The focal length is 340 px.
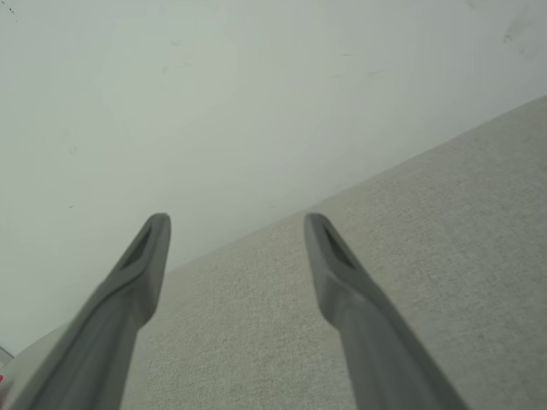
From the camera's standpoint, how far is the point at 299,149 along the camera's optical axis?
0.63m

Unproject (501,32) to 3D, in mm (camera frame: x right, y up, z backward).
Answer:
(344, 261, -533)

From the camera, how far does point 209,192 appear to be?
0.67m

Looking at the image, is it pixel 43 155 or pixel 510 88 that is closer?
pixel 510 88

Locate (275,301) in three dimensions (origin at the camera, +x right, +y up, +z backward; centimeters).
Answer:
(0.1, -9.5, -33.4)

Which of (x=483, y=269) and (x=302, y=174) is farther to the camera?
(x=302, y=174)

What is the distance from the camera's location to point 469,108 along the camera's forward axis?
1.933 ft

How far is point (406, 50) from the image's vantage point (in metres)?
0.55

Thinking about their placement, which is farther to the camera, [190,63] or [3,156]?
[3,156]

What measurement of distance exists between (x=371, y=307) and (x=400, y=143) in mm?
594

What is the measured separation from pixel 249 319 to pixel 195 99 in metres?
0.41

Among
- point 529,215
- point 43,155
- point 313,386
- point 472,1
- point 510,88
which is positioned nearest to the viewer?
point 313,386

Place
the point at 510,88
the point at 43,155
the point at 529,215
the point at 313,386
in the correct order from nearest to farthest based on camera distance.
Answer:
the point at 313,386 → the point at 529,215 → the point at 510,88 → the point at 43,155

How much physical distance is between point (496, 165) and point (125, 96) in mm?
561

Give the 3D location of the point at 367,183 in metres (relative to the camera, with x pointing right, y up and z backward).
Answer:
(0.118, 0.028, -0.445)

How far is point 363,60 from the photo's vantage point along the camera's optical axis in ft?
1.82

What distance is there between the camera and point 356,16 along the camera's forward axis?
1.721 ft

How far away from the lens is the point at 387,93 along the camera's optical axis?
579 millimetres

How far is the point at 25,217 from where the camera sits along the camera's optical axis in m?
0.71

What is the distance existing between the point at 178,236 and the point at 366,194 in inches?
17.53

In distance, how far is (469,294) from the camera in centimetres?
24.6

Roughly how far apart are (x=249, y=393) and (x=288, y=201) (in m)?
0.45

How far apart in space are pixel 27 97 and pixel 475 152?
0.73 m
